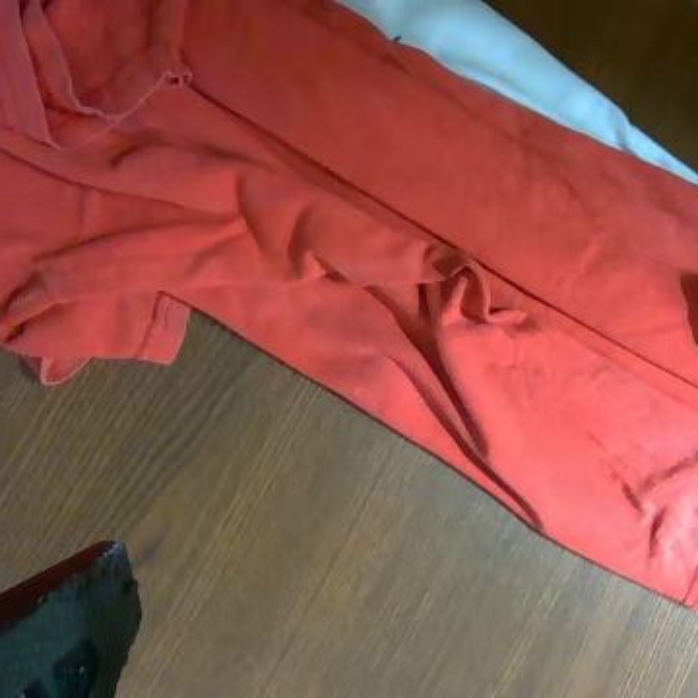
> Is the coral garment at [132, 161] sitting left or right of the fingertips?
The coral garment at [132, 161]? left.
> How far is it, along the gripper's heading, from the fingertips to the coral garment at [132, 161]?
About 207 mm.
